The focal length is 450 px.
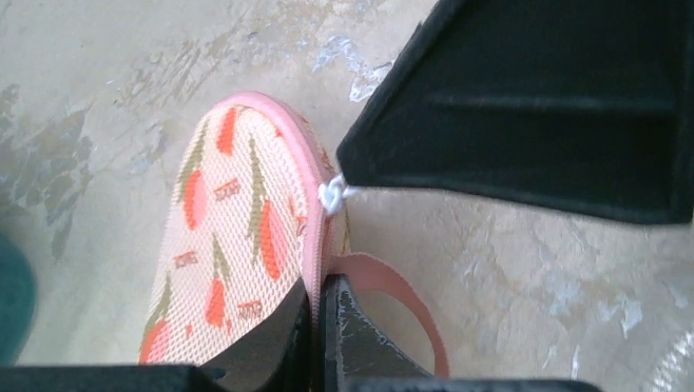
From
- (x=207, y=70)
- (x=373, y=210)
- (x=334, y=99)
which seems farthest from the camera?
(x=207, y=70)

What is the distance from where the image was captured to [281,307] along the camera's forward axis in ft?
0.387

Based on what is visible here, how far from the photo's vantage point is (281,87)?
1.009 ft

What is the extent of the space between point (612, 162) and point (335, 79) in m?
0.227

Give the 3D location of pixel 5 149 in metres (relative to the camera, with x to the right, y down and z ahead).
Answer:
(-0.273, -0.038, 0.361)

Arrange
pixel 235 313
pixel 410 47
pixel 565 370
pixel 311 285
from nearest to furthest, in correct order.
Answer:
pixel 410 47 < pixel 311 285 < pixel 235 313 < pixel 565 370

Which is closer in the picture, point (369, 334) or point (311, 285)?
point (369, 334)

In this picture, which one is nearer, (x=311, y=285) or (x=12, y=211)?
(x=311, y=285)

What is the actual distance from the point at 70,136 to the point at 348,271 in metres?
0.300

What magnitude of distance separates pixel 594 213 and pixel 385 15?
9.75 inches

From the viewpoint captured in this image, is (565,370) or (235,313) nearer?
(235,313)

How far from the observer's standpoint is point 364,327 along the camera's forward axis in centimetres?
10.4

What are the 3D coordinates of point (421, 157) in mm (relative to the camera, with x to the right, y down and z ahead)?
(18, -9, 112)

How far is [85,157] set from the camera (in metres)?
0.335

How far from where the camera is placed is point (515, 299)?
23.0 cm

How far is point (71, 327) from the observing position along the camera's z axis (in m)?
0.296

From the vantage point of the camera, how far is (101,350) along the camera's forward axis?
0.935 ft

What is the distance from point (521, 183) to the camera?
100 millimetres

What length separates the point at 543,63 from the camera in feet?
0.287

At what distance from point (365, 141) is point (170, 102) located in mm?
256

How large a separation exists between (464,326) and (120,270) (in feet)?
0.728

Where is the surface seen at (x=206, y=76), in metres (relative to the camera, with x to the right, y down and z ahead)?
(-0.101, -0.086, 0.328)

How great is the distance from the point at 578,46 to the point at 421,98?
33 millimetres
